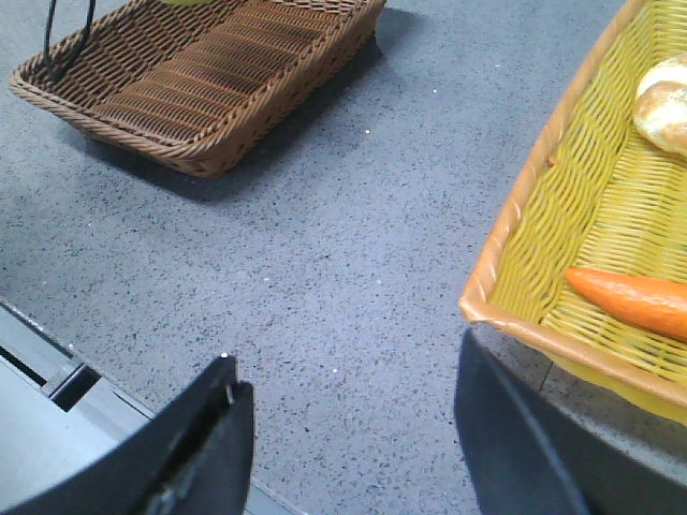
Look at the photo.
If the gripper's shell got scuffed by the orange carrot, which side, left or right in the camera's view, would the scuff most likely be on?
right

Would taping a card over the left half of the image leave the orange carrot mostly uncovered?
yes

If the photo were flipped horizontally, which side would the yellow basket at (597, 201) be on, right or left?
left

